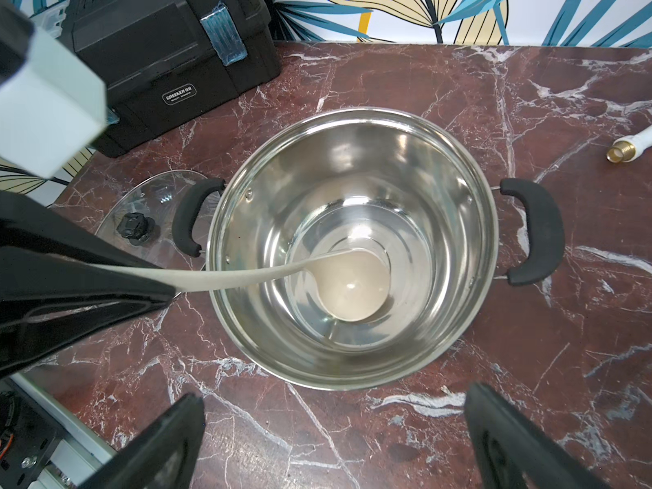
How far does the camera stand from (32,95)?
0.073 m

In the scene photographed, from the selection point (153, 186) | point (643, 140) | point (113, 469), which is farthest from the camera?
point (153, 186)

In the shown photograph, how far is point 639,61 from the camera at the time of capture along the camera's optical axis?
37.1cm

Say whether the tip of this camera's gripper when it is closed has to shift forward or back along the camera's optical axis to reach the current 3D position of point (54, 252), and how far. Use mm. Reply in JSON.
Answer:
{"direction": "forward", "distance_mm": 36}

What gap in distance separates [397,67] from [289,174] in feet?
1.029

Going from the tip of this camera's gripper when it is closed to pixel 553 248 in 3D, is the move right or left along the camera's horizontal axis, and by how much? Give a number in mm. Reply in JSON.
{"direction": "right", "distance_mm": 161}

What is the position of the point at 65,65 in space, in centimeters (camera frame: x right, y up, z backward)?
(-7.4, 4.8, -8.0)

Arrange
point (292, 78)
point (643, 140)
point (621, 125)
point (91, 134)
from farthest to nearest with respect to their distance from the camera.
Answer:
point (292, 78)
point (621, 125)
point (643, 140)
point (91, 134)

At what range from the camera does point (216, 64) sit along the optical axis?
1.598 feet

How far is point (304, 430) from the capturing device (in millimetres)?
294

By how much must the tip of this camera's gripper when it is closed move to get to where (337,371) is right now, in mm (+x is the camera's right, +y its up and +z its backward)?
(6, -46, -127)

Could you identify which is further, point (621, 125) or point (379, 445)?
point (621, 125)

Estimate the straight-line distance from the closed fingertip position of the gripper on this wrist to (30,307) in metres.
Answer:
0.124

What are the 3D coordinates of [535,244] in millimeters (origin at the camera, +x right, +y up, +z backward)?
(154, 0, -198)

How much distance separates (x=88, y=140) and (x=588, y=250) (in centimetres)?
42.0

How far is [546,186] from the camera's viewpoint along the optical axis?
334mm

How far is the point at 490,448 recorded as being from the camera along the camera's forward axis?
82 millimetres

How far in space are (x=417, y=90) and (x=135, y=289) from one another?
1.548 ft

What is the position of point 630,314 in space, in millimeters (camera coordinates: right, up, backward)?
(301, -65, -264)

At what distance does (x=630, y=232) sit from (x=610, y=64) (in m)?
0.257

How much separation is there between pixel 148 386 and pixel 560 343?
1.552 ft

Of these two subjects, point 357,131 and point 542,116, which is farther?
point 542,116

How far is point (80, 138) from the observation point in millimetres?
85

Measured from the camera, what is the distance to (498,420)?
0.246ft

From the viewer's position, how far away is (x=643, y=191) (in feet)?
0.998

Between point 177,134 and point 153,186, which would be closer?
point 153,186
